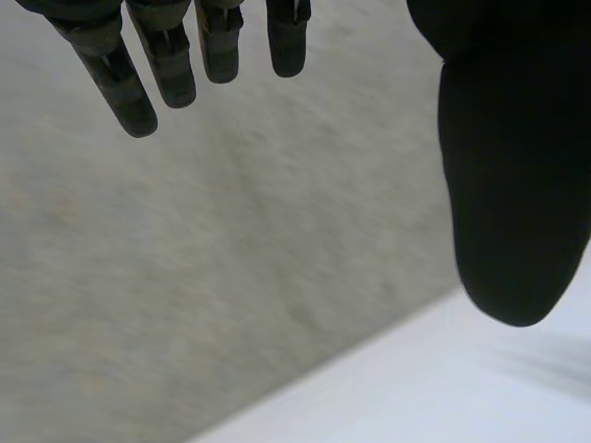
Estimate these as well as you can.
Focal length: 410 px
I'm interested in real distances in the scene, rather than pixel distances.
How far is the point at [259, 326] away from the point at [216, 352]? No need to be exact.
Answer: 8 cm
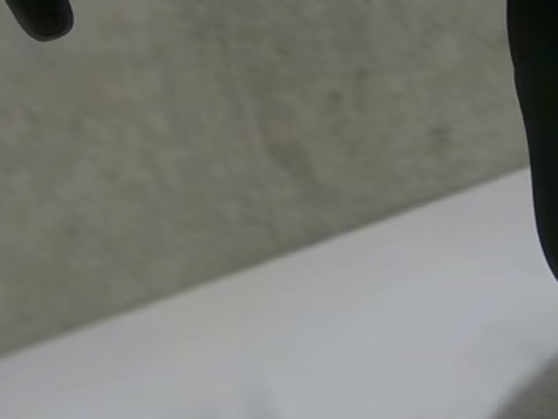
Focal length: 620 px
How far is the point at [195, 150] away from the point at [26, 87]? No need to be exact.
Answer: 17 cm
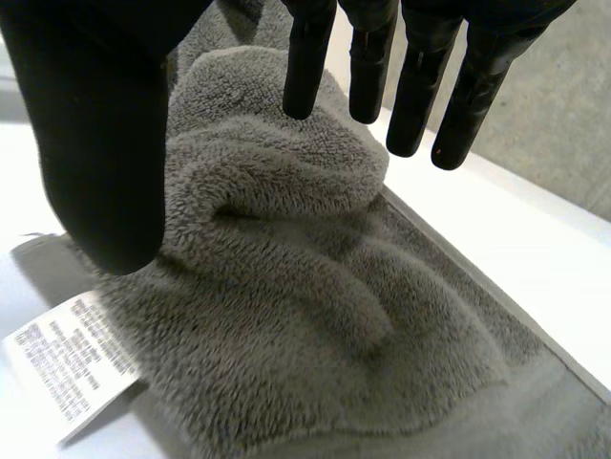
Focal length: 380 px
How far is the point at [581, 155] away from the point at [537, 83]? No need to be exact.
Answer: 14 cm
